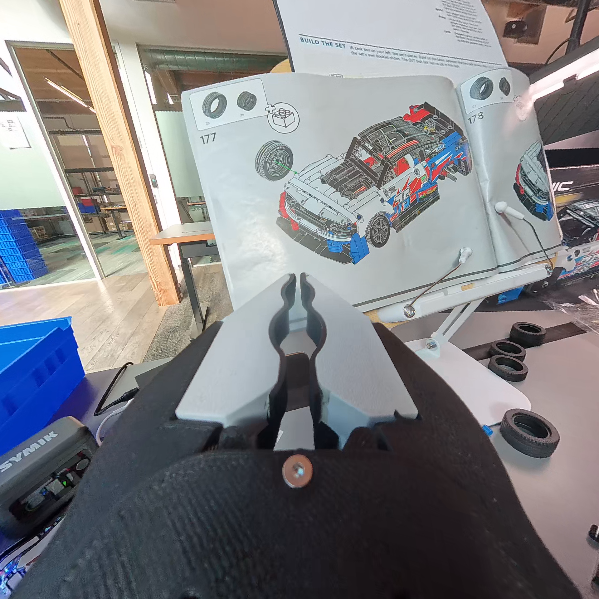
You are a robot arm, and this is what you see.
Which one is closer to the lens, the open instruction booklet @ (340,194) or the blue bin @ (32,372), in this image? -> The open instruction booklet
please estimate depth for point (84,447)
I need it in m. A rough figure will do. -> 0.24 m
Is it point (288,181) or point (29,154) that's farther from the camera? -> Point (29,154)
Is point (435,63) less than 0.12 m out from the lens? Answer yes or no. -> No
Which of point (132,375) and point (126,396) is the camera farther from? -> Point (132,375)
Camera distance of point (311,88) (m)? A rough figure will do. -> 0.20 m
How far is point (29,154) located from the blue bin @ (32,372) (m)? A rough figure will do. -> 4.01 m
